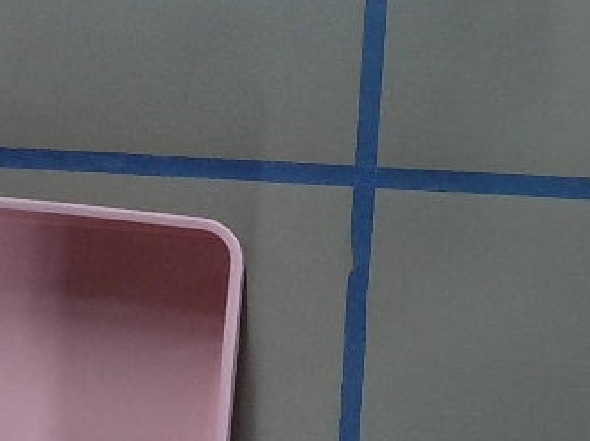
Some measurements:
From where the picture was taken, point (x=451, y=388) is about 16 inches away.
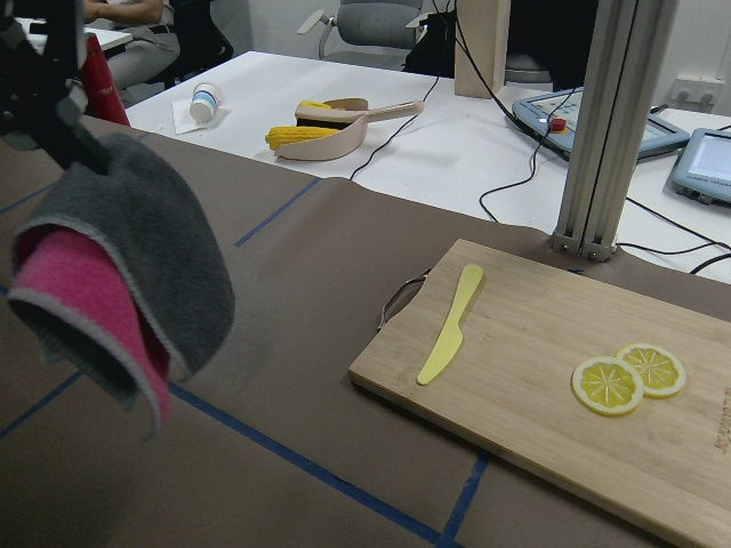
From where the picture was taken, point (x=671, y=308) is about 21 inches away.
